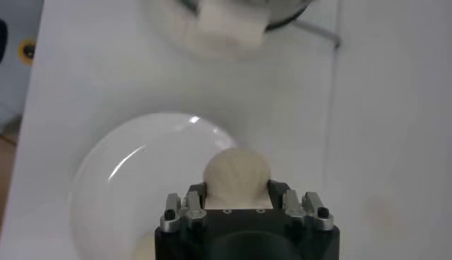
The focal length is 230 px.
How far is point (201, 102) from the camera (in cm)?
44.1
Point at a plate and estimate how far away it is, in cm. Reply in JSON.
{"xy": [145, 163], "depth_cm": 39.9}
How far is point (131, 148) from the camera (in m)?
0.390
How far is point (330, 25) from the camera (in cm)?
55.0
